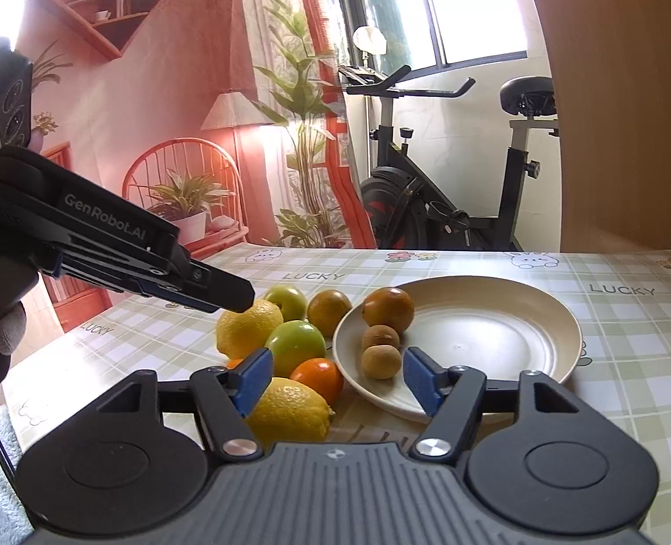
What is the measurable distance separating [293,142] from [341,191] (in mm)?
287

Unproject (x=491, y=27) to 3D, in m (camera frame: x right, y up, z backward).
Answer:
(0.679, 1.068, -1.018)

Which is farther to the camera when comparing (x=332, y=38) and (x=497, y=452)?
(x=332, y=38)

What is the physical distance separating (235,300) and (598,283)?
0.377 m

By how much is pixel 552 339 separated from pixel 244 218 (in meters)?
1.015

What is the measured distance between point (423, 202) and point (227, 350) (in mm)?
1088

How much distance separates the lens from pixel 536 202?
3.455 ft

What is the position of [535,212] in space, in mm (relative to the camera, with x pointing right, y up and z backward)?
(759, 227, -1069)

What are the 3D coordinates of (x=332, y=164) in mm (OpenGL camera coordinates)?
(-12, 430, -1261)

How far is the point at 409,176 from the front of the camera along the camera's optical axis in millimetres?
1190

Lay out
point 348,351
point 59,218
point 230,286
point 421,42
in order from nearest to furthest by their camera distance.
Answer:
point 59,218, point 230,286, point 348,351, point 421,42

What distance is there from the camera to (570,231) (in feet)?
1.654

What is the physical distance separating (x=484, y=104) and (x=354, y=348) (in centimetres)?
122.7

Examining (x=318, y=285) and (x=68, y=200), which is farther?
(x=318, y=285)

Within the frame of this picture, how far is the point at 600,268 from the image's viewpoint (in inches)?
12.77

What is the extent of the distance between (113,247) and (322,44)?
4.308 feet

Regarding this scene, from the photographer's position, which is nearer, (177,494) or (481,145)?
(177,494)

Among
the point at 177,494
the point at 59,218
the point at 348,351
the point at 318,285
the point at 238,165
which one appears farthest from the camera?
the point at 238,165

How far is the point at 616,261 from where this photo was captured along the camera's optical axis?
0.331 m

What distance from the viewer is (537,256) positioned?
400 mm

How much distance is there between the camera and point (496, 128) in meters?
1.084

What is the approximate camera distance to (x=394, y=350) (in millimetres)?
224

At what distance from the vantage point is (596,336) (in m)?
0.211
